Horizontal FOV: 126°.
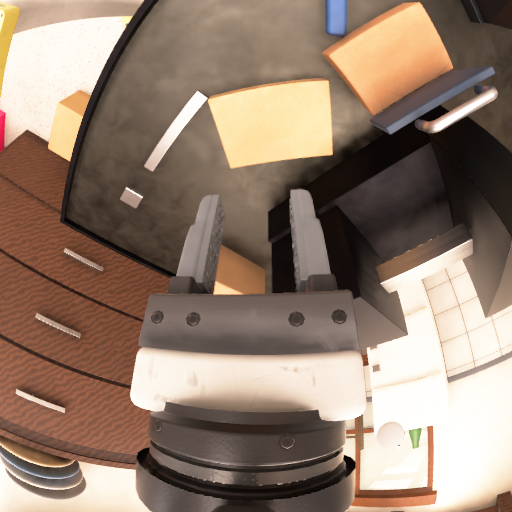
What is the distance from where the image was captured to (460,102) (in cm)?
25.2

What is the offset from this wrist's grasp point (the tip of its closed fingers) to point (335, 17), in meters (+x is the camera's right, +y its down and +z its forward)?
(0.109, -0.297, 0.058)

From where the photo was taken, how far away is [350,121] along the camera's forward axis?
1.119 ft

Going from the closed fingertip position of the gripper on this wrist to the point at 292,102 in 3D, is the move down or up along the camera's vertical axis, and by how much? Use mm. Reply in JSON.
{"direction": "up", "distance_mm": 208}

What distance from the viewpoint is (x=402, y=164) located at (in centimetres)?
30.6

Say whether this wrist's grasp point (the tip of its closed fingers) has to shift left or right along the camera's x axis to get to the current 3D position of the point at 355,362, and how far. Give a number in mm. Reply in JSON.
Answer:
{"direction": "right", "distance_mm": 27}

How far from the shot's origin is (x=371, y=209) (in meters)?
0.39

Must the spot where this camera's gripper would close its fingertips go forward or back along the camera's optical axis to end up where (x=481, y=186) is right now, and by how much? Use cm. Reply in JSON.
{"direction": "forward", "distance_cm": 4.3}

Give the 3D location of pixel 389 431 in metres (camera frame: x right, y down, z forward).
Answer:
(1.027, 1.350, 1.226)

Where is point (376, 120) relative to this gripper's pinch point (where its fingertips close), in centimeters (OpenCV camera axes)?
(16.6, -15.8, 12.8)

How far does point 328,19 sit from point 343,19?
0.070 ft

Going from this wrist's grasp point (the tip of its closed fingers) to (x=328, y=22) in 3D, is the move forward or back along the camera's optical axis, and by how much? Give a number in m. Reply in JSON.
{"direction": "forward", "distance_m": 0.068}

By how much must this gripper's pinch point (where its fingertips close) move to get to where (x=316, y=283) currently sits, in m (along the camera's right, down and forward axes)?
(0.022, 0.039, -0.045)

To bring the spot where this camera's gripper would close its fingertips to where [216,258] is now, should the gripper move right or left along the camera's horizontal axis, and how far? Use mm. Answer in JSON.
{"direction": "left", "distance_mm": 19}

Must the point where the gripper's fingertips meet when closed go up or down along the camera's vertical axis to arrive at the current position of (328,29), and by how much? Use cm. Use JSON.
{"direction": "up", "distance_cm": 28.7}

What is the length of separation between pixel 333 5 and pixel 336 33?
0.151ft

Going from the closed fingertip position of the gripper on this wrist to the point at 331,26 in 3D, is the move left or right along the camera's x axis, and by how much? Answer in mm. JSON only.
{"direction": "right", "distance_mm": 104}

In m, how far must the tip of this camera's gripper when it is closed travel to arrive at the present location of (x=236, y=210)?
0.41

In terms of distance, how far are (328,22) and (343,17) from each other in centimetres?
2.4

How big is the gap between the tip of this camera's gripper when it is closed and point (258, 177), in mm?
352
